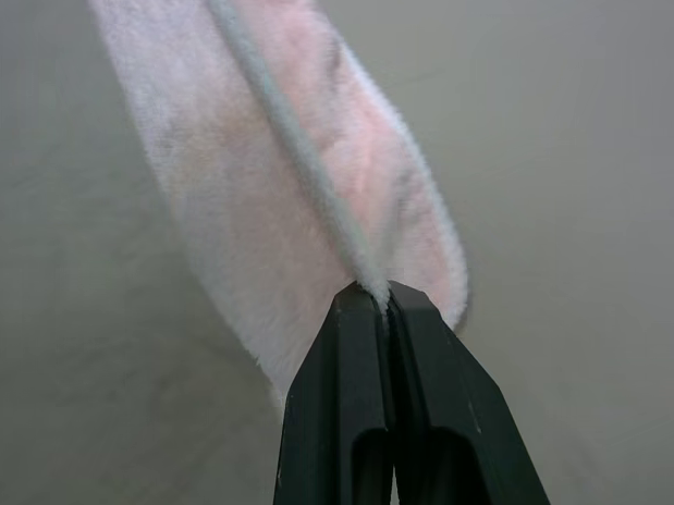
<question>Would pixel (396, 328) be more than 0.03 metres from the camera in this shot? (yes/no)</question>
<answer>yes</answer>
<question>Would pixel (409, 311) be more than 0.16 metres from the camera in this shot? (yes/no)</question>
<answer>no</answer>
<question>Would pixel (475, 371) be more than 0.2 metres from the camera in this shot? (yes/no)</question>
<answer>no</answer>
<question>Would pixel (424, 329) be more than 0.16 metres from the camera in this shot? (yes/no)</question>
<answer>no</answer>
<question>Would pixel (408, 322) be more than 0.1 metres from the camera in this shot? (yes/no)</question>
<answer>no</answer>
